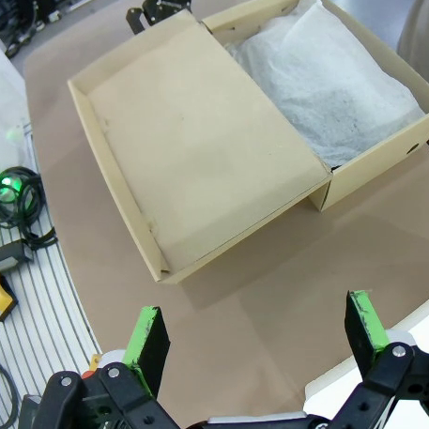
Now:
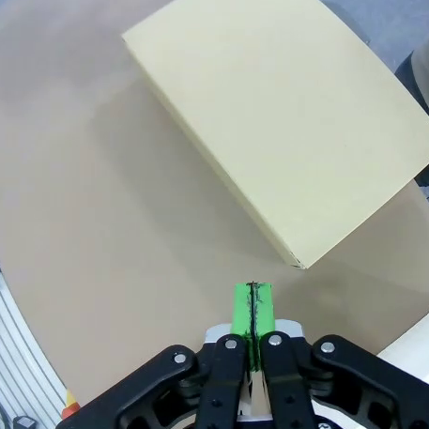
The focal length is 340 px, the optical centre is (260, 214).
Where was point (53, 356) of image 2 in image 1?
[90, 302]
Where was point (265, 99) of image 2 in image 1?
[308, 66]
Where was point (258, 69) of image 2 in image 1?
[303, 49]
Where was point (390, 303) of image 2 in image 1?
[425, 258]
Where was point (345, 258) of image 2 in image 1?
[380, 214]
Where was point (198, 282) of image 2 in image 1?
hidden
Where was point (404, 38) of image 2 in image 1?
hidden
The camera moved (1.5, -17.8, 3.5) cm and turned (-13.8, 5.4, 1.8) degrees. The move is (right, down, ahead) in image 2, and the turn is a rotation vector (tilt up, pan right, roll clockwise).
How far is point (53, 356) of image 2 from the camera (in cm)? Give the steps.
Same point in image 1: (90, 302)
Lens distortion: too large to triangulate
Depth ≈ 40.5 cm
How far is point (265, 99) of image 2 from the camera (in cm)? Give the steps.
Same point in image 1: (308, 66)
Lens distortion: too large to triangulate
Depth ≈ 33.1 cm
